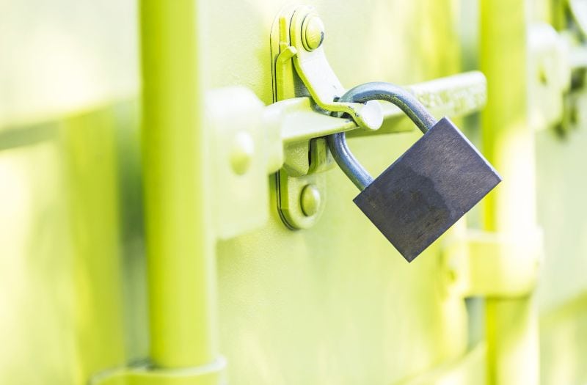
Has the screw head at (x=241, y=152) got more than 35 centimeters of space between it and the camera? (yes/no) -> yes
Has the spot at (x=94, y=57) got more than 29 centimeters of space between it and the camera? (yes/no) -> yes
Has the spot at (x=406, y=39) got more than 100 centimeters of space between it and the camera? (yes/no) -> no
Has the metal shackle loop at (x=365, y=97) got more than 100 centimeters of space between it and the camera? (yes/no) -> no
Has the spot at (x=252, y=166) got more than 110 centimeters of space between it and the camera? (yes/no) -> no
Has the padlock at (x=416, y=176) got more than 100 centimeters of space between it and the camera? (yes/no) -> no
